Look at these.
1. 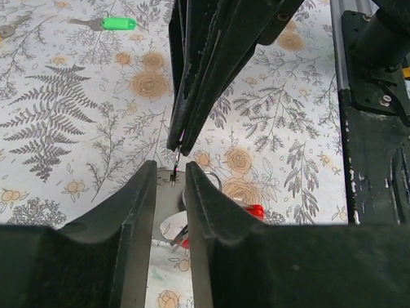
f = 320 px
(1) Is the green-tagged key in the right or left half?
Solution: Left.
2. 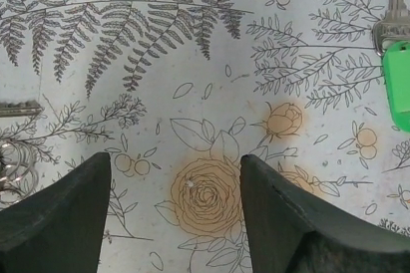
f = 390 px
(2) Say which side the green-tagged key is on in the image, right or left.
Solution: Right.
